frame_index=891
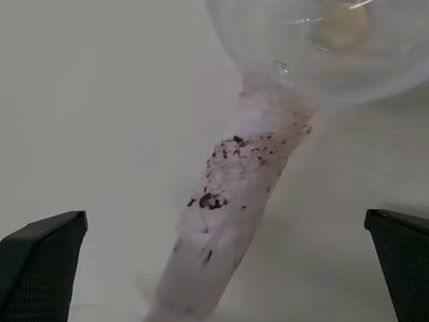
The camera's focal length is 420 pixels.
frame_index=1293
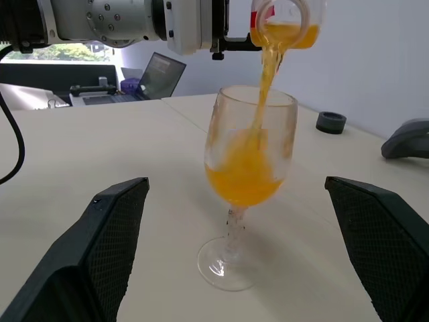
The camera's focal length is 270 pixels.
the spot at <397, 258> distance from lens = 0.065 meters
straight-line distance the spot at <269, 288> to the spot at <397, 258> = 0.208 meters
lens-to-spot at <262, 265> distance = 0.271 meters
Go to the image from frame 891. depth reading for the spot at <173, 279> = 0.100 meters
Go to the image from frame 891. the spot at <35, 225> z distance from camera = 0.087 meters
